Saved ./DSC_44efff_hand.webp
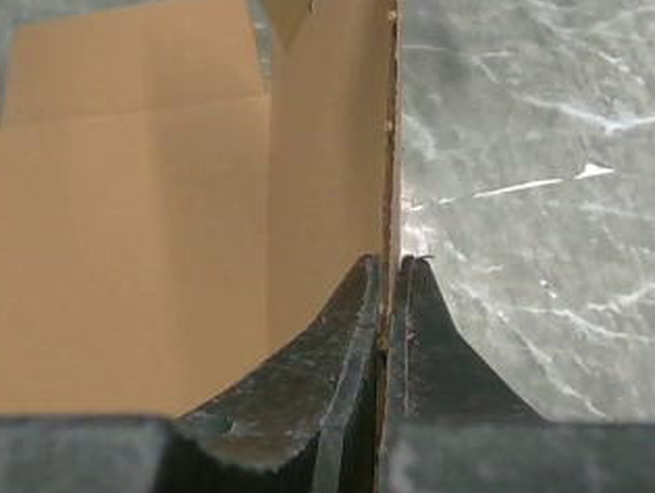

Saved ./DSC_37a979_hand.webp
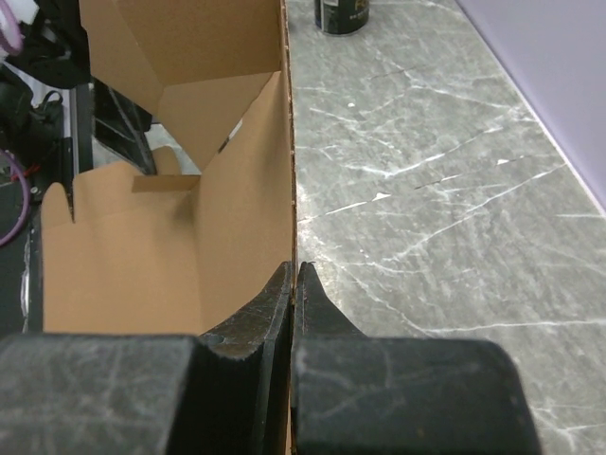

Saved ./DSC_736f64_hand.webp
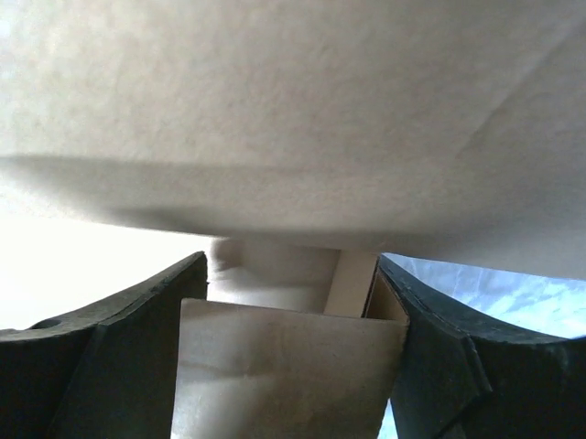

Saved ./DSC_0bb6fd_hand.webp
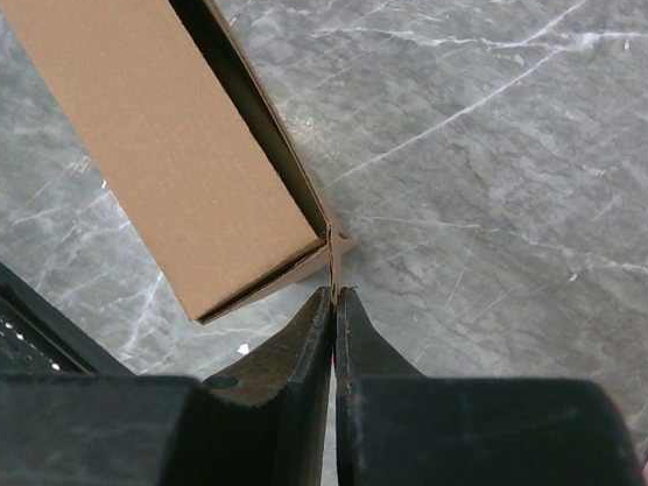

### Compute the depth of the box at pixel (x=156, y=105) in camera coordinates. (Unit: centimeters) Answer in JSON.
{"estimate_cm": 17.6}

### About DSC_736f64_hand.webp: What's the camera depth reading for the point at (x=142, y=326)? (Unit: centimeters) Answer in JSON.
{"estimate_cm": 9.1}

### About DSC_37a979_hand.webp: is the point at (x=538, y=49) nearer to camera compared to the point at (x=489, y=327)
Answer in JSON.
{"estimate": false}

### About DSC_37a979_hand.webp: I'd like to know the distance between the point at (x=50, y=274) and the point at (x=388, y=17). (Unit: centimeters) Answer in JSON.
{"estimate_cm": 70.2}

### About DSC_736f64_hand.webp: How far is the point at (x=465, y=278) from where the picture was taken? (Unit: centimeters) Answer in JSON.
{"estimate_cm": 15.9}

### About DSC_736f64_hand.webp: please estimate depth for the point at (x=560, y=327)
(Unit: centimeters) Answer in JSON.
{"estimate_cm": 16.4}

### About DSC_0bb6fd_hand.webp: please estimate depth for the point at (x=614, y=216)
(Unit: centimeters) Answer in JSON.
{"estimate_cm": 34.0}

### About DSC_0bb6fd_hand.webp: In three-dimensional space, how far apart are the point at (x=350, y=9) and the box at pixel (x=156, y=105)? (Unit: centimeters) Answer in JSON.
{"estimate_cm": 24.3}

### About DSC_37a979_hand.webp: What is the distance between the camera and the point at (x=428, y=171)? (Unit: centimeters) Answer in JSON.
{"estimate_cm": 56.3}

